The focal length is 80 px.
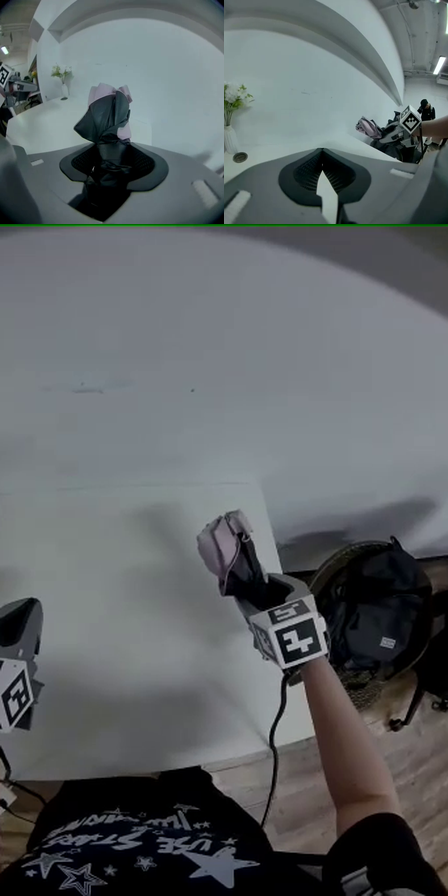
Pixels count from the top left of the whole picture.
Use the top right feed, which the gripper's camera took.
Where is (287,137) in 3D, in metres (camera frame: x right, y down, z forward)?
(-0.249, 0.135, 0.332)

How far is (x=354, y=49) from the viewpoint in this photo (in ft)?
1.710

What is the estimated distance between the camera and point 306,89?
359mm

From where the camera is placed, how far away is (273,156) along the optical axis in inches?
8.74

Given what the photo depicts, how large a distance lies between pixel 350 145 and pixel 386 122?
1.611m

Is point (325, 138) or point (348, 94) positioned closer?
point (325, 138)

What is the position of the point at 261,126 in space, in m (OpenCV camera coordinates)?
(-0.331, 0.073, 0.242)

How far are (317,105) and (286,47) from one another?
1.138ft

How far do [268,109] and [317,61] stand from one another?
0.358 m

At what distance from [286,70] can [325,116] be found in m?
0.336

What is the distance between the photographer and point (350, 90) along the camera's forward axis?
0.588 m

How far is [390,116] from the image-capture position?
1872 millimetres

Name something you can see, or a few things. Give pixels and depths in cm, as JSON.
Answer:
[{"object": "umbrella", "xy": [367, 126], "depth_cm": 34.0}]

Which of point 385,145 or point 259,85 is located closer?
point 259,85

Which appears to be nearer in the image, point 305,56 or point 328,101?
point 305,56

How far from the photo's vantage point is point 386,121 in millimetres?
1593

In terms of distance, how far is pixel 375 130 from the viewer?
325 millimetres

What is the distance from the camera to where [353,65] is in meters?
0.563
